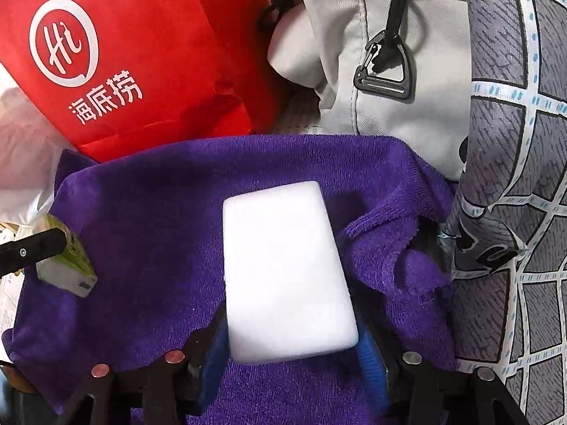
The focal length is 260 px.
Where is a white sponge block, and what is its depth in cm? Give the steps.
Location: (284, 274)
Endpoints: (225, 285), (340, 262)
Span in the image = sqrt((340 - 225)**2 + (285 - 262)**2) = 117 px
True span ~ 4.9 cm
Depth = focal length * true span / span in the image = 260 * 4.9 / 117 = 10.9 cm
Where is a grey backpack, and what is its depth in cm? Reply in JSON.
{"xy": [373, 58], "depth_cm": 10.9}
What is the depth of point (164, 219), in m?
0.178
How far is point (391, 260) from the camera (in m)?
0.099
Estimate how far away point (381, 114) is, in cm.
12.6
